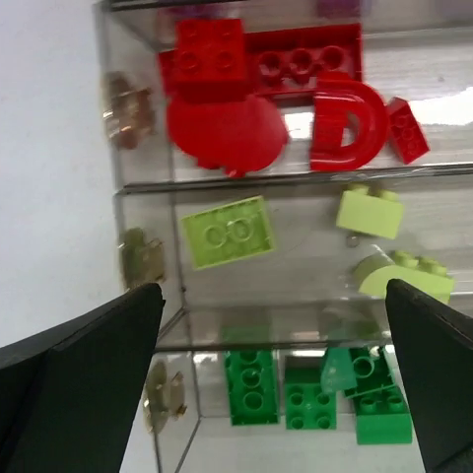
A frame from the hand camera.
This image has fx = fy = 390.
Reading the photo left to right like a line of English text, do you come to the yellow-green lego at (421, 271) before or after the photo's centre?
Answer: After.
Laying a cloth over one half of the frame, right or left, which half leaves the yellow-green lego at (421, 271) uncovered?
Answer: Left.
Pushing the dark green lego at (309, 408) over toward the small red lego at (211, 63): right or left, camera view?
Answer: Left.
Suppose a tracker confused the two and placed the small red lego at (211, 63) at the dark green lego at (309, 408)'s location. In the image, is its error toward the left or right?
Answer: Right.
